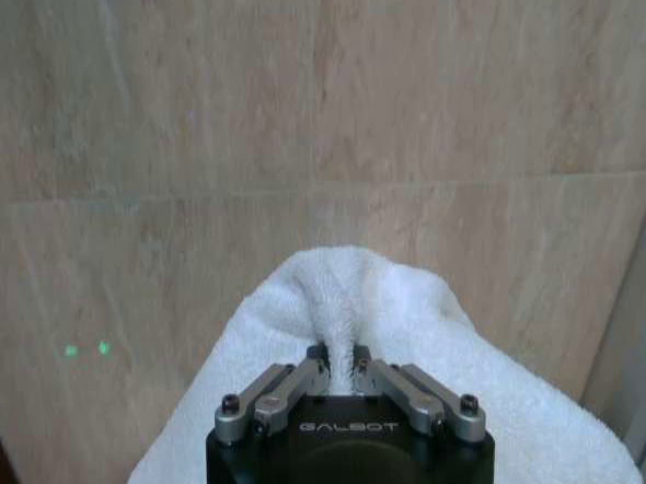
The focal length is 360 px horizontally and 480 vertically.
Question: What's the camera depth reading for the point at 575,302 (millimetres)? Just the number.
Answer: 313

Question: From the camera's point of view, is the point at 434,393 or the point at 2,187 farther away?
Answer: point at 2,187

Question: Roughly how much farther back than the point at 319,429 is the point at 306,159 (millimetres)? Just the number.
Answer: 116

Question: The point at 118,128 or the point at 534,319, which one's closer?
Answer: point at 118,128

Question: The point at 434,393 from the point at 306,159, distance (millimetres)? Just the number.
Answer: 148

